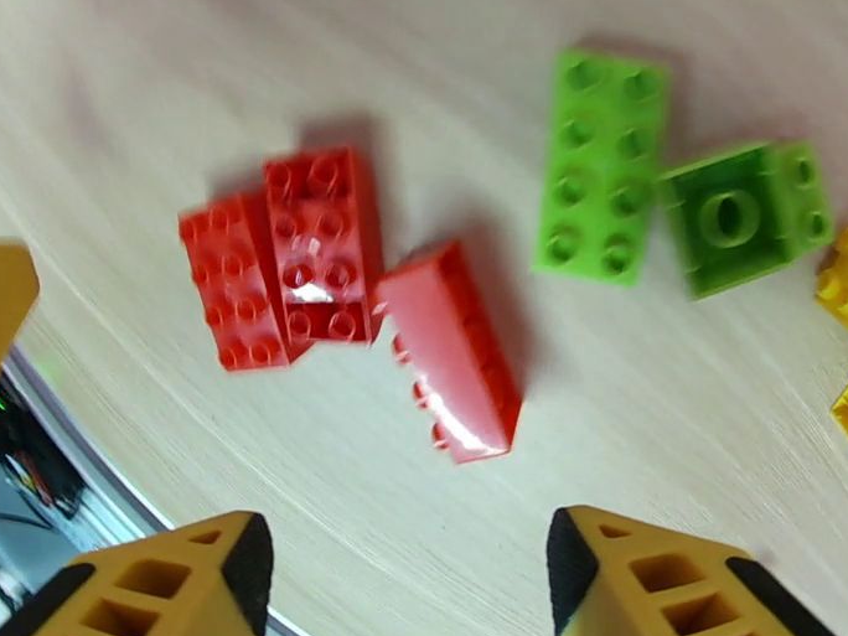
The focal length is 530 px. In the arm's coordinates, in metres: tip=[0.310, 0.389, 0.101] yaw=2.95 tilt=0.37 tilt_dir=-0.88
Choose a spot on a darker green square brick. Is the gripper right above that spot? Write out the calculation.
Darker green square brick: at (745, 216)
Where the gripper would land: (474, 399)
Offset right in the picture: about 0.068 m
Offset up in the picture: about 0.058 m
Picture right, in the arm's axes = (cos(yaw), sin(yaw)) = (cos(2.95), sin(2.95)) = (-0.982, 0.190)
Picture up, in the arm's axes = (-sin(yaw), cos(yaw)) = (-0.190, -0.982)
Move = offset right * picture right + offset up * picture up = 0.068 * (-0.982, 0.190) + 0.058 * (-0.190, -0.982) = (-0.078, -0.044) m
Target = tip + move = (0.310, 0.389) + (-0.078, -0.044) = (0.232, 0.345) m
Distance to move = sqrt((-0.078)^2 + (-0.044)^2) = 0.090 m
Lined up (within 0.02 m)? 0.090 >= 0.02, so no
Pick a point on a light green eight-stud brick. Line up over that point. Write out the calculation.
Light green eight-stud brick: at (603, 167)
Where the gripper would land: (474, 399)
Offset right in the picture: about 0.032 m
Offset up in the picture: about 0.066 m
Picture right, in the arm's axes = (cos(yaw), sin(yaw)) = (cos(2.95), sin(2.95)) = (-0.982, 0.190)
Picture up, in the arm's axes = (-sin(yaw), cos(yaw)) = (-0.190, -0.982)
Move = offset right * picture right + offset up * picture up = 0.032 * (-0.982, 0.190) + 0.066 * (-0.190, -0.982) = (-0.044, -0.059) m
Target = tip + move = (0.310, 0.389) + (-0.044, -0.059) = (0.266, 0.330) m
Distance to move = sqrt((-0.044)^2 + (-0.059)^2) = 0.074 m
Lined up already (within 0.02 m)? 0.074 >= 0.02, so no
